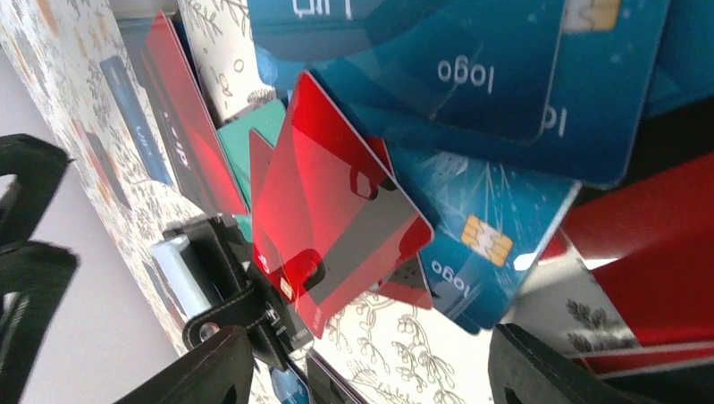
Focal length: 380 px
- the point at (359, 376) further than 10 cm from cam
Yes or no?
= yes
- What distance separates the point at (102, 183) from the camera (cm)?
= 50
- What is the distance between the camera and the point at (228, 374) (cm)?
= 8
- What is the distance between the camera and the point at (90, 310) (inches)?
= 28
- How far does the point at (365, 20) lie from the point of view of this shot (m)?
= 0.08
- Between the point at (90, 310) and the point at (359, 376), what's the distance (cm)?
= 73
